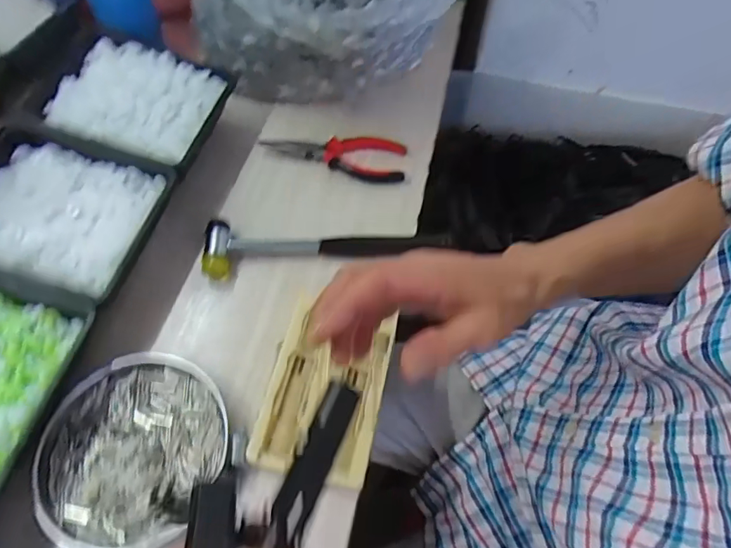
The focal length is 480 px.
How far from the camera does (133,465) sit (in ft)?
1.153

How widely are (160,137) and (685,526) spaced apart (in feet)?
1.694

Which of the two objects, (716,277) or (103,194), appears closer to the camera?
(716,277)

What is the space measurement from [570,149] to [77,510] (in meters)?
0.765

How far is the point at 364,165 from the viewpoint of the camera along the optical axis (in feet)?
1.696

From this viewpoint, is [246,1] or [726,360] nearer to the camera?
[726,360]

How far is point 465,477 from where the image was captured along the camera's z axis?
0.473 metres

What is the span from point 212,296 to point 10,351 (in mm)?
158

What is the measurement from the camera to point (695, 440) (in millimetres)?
276

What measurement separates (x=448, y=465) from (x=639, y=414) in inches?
8.01

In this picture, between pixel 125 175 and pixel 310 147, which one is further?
pixel 310 147

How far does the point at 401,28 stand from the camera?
0.453 m

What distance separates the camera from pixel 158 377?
39.0 cm

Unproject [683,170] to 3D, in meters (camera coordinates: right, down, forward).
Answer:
(0.473, -0.154, 0.716)

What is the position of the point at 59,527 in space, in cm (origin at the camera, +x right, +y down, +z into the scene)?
(-20.9, 17.3, 32.0)

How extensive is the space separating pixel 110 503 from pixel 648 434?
37.7cm

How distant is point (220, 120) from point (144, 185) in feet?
0.425

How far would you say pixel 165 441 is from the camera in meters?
0.367

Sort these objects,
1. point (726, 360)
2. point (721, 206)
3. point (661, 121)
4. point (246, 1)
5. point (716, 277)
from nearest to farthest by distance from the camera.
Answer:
point (726, 360)
point (716, 277)
point (721, 206)
point (246, 1)
point (661, 121)

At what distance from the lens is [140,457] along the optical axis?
35.4cm

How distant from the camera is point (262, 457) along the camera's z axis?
35.6cm

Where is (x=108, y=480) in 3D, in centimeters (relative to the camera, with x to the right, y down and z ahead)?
(-19.2, 15.4, 35.1)

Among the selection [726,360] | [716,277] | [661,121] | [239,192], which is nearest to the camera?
[726,360]
